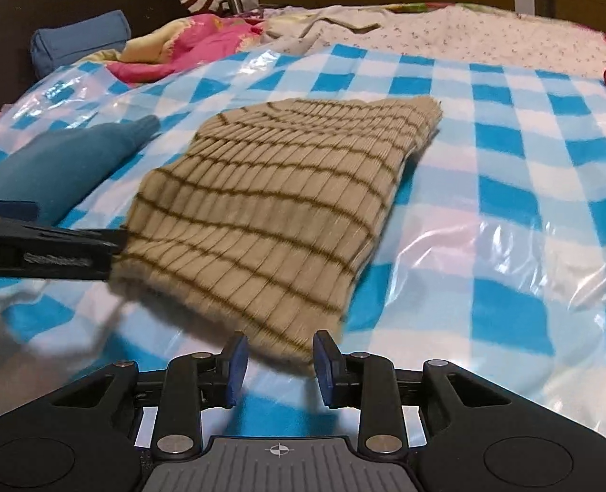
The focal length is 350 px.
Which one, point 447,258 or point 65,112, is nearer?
point 447,258

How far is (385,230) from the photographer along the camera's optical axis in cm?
24.3

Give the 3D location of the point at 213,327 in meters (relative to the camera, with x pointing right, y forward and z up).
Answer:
(-0.055, 0.210, -0.050)

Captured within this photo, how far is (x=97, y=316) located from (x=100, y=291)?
25mm

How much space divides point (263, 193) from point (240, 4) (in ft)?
5.032

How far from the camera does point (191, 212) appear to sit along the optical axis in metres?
0.241

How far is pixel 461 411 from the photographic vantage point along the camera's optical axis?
6.3 centimetres

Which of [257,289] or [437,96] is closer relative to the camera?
[257,289]

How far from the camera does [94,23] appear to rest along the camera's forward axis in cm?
80.6

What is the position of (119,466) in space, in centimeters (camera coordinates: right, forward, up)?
(-3.0, 4.5, -3.6)

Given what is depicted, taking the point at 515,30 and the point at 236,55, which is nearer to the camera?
the point at 236,55

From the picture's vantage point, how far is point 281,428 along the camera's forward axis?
0.158 m

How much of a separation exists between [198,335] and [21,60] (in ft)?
3.424

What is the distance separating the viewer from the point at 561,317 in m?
0.176

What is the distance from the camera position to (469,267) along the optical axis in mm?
209

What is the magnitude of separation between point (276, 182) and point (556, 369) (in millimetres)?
204

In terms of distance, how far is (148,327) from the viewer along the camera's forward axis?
0.216 metres

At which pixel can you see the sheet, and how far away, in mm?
[518,191], 254 mm
